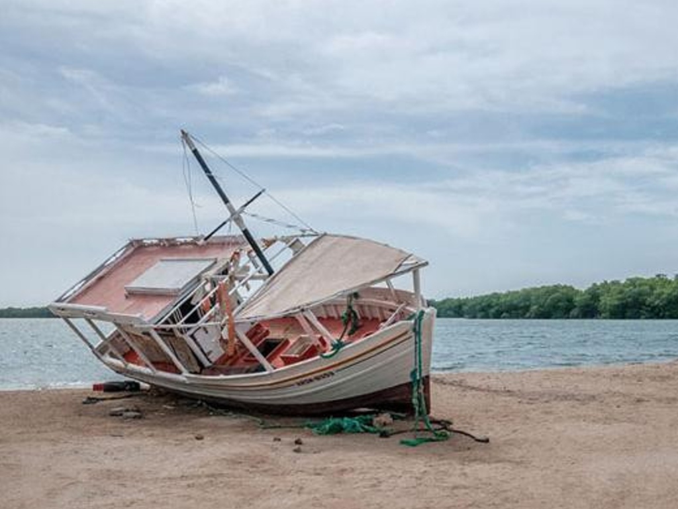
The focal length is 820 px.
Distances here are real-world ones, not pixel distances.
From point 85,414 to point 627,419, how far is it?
30.4 feet

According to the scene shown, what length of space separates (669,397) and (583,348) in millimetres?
28942

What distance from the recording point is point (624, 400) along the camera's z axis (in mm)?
15078

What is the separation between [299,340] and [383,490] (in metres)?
6.70

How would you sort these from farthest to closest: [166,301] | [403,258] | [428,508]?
[166,301], [403,258], [428,508]

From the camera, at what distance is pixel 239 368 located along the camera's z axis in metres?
14.0

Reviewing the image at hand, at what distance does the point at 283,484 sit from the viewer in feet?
27.9

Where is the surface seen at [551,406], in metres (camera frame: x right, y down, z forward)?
(3.77, 2.70, 14.55)

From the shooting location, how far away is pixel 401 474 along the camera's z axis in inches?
348

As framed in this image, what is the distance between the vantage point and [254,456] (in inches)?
396

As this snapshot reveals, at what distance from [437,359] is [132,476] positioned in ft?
91.2

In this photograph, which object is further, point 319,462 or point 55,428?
point 55,428

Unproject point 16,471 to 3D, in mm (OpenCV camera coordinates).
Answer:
(-3666, 2463, 9312)

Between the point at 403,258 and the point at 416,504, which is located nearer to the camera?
the point at 416,504

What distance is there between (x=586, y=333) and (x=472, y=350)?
25757 mm

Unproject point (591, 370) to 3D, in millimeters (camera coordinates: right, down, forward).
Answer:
(7028, 3215, 22812)

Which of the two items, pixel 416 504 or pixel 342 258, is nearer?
pixel 416 504

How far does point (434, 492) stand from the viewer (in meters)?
8.03

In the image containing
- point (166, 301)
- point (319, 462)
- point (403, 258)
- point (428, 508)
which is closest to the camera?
point (428, 508)

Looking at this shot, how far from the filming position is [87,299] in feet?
52.3

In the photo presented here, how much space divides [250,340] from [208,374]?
1.21 metres

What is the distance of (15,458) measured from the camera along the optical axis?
10102 mm

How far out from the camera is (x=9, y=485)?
28.3ft
